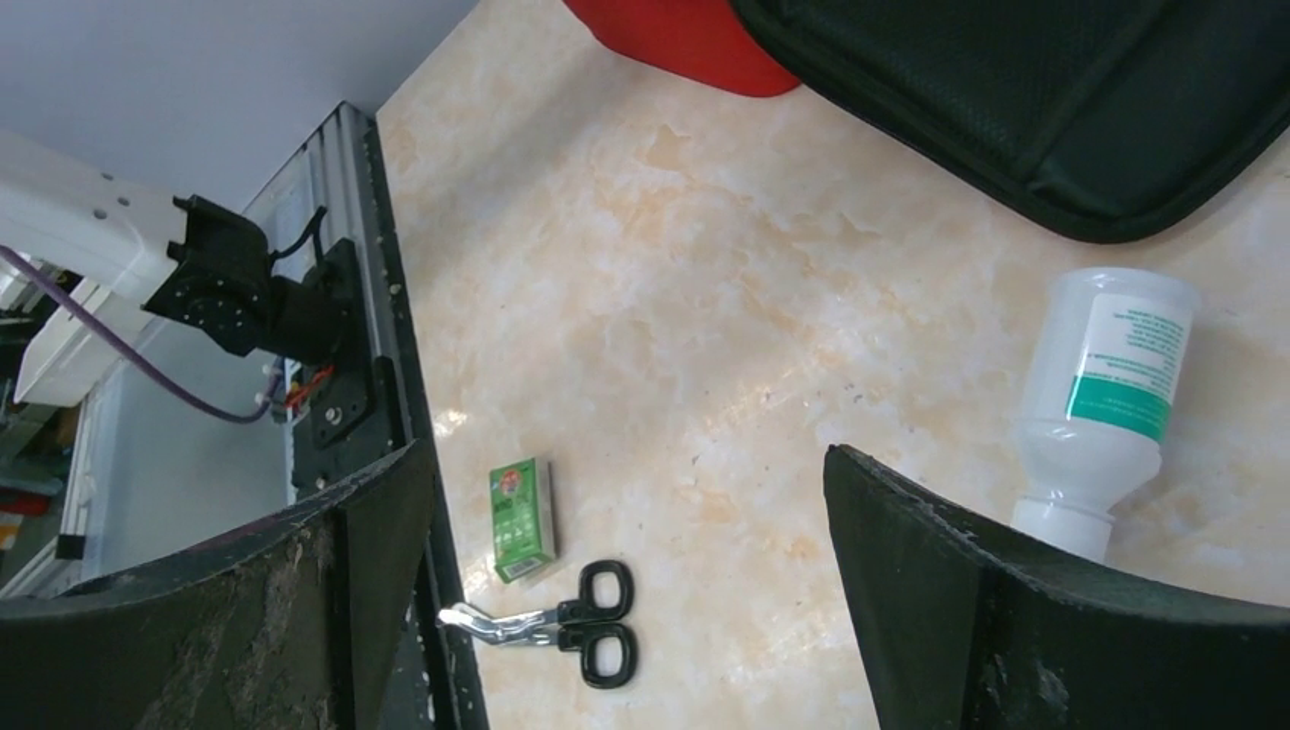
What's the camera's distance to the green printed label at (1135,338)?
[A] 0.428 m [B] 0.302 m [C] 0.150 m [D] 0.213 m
[D]
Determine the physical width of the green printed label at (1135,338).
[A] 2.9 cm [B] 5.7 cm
[A]
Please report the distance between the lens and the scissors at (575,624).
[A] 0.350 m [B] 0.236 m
[A]
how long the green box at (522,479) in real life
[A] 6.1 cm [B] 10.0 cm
[A]
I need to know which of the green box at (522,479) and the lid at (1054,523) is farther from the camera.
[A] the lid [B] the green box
[B]
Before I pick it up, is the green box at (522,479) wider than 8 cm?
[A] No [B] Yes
[A]
